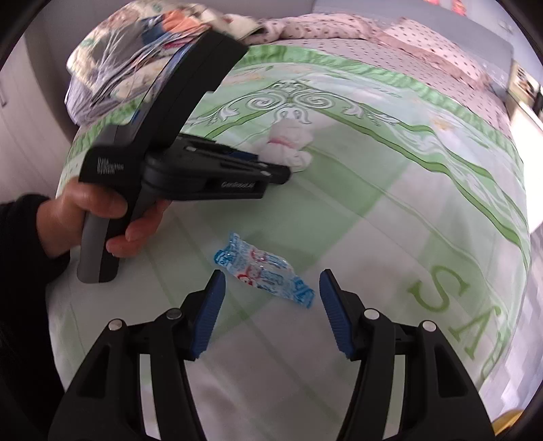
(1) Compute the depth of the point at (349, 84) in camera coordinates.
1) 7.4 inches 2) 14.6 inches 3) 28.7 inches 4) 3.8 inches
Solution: 2
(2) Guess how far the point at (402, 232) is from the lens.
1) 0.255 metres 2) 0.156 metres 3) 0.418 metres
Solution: 2
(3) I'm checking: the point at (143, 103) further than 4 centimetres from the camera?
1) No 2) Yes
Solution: 2
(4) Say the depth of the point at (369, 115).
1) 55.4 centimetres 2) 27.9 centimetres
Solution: 2
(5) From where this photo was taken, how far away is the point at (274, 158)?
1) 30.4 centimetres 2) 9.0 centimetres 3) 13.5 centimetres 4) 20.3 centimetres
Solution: 4
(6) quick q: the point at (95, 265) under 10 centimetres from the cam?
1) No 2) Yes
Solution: 1
